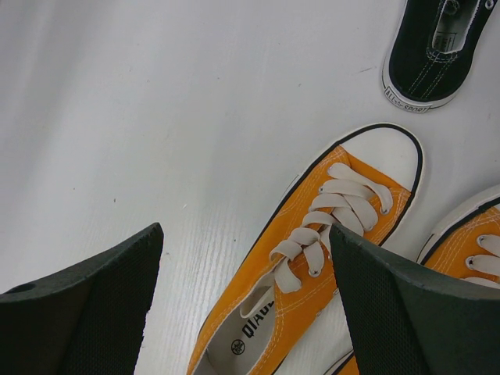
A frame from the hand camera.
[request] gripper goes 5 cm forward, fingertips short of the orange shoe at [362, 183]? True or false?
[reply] true
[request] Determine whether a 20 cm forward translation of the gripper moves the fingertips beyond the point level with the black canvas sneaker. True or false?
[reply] true
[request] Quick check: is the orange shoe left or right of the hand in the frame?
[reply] right
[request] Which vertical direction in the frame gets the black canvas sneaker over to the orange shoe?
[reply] down
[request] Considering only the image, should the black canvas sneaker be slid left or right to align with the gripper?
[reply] left
